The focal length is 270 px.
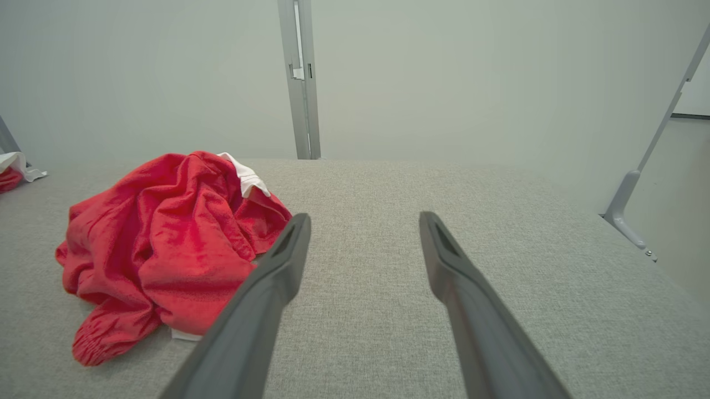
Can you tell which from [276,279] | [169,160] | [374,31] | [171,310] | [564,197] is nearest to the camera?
[276,279]

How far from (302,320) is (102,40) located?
96.3cm

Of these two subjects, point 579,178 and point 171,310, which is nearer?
point 171,310

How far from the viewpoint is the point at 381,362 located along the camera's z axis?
0.643ft

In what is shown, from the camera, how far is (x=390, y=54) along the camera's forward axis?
69.5 cm

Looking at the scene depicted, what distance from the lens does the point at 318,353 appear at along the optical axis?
200 millimetres

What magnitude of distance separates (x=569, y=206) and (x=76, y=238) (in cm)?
54.5

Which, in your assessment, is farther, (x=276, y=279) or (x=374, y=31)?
(x=374, y=31)

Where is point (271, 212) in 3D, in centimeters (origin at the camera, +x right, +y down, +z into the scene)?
(-8.3, 1.4, 27.6)

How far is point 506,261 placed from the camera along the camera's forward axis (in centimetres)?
27.7

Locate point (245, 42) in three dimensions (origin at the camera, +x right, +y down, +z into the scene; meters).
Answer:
(-0.278, -0.402, 0.692)

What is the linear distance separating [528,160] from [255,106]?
2.678 feet

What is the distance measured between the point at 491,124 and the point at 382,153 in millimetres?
318

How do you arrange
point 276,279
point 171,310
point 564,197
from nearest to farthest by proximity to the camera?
point 276,279
point 171,310
point 564,197

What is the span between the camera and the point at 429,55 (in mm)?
691

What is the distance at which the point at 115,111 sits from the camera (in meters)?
0.804

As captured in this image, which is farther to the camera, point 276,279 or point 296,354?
point 296,354

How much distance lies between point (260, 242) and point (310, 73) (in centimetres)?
59.8

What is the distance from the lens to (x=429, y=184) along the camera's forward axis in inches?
16.39

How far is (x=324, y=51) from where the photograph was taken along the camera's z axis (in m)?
0.702

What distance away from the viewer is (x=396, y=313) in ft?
0.742

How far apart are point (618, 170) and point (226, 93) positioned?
118.1cm

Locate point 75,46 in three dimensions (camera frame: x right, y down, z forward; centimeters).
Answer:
(-77.8, -42.6, 71.5)
